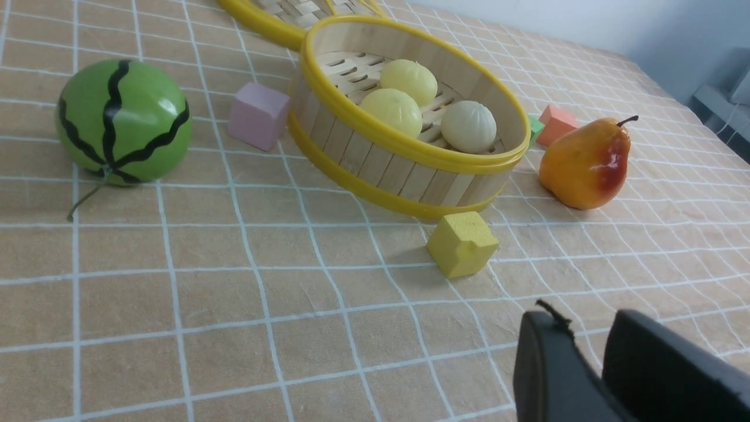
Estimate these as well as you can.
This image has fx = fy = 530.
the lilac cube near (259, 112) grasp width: 43mm.
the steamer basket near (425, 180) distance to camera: 414mm.
